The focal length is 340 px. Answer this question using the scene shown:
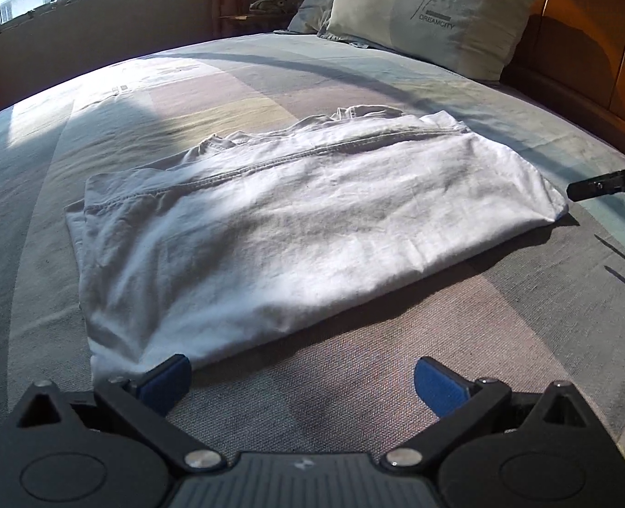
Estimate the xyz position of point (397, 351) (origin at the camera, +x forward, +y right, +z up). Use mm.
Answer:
(191, 50, -56)

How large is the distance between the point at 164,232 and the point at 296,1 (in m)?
1.858

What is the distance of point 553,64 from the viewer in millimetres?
643

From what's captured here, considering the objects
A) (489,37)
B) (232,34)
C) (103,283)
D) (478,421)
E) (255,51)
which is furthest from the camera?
(232,34)

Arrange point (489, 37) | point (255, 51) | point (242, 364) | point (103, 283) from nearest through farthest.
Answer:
point (242, 364) → point (103, 283) → point (489, 37) → point (255, 51)

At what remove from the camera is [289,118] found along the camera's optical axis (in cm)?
43.5

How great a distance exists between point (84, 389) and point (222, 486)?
0.165 metres

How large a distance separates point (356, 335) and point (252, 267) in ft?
0.288

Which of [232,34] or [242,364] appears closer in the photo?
[242,364]

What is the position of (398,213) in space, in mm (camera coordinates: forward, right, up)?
(289, 74, 36)

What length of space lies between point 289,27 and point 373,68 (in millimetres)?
933

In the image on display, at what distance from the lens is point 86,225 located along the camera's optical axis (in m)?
0.257

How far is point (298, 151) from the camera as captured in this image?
0.354 m

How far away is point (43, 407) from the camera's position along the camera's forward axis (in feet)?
0.214

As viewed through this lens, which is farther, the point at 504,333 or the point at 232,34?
the point at 232,34

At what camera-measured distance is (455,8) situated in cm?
66.2

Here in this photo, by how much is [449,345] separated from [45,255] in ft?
1.076

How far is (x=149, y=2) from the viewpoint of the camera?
1.589m

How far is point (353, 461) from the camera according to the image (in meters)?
0.057

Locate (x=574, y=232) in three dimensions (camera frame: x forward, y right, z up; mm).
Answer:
(290, 281, 29)

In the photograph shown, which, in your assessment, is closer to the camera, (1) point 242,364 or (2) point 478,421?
(2) point 478,421

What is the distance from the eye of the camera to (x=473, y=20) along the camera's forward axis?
0.649m

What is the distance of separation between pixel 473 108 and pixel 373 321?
0.532m
